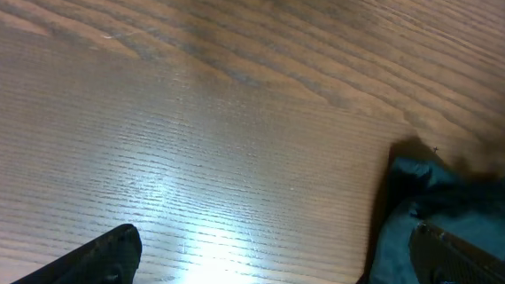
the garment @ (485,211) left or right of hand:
right
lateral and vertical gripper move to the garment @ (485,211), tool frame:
7.8 inches right, then 4.3 inches down
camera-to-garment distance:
10.6 inches
